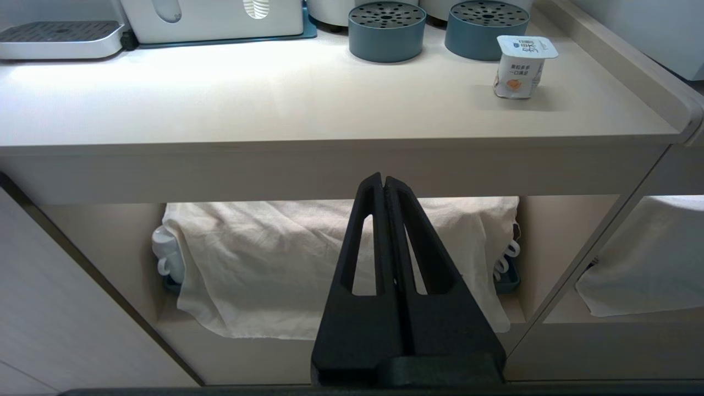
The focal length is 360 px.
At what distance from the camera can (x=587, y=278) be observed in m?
0.80

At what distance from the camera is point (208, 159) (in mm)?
420

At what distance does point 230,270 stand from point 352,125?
0.49m

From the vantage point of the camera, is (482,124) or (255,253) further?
(255,253)

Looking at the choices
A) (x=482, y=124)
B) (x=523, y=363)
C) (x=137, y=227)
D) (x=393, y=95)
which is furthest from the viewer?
(x=523, y=363)

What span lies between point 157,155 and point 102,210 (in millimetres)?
293

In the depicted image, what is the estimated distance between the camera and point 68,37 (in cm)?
56.3

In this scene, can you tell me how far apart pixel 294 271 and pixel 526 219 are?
502mm

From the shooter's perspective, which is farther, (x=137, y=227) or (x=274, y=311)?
(x=274, y=311)

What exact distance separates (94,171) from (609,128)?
617mm

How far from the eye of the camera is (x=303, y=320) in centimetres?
77.9

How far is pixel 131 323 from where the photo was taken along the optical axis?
71.8cm

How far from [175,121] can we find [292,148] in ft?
0.51

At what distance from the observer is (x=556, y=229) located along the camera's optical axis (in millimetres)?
649

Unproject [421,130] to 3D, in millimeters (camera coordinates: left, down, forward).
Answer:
(-79, -83, 414)

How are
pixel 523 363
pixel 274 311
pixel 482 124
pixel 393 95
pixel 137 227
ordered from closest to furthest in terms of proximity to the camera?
pixel 482 124 < pixel 393 95 < pixel 137 227 < pixel 274 311 < pixel 523 363

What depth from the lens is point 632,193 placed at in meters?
0.49

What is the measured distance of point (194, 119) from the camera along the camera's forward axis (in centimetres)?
43.6

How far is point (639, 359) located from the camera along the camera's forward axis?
93.4 centimetres

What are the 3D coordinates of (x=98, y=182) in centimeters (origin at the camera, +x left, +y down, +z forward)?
(32.4, -2.4, 45.1)

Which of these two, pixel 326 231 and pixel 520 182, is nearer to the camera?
pixel 520 182

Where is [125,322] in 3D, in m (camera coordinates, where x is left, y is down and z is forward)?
(0.455, 0.241, 0.709)
